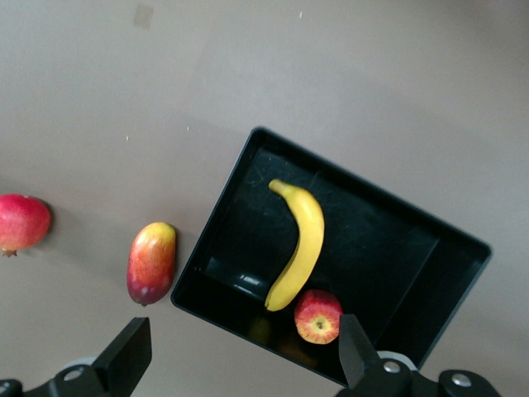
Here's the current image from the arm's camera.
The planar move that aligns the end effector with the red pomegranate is 31.6 cm left and 1.3 cm up.
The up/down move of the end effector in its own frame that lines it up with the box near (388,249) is 3.6 cm down.
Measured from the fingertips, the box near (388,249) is 36.8 cm away.
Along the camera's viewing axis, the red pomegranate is 42.0 cm out.
